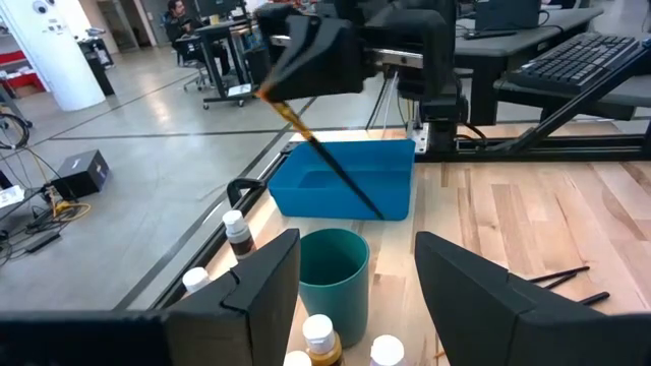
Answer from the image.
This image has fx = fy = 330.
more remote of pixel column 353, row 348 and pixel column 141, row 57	pixel column 141, row 57
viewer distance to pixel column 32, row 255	218cm
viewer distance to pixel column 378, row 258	49cm
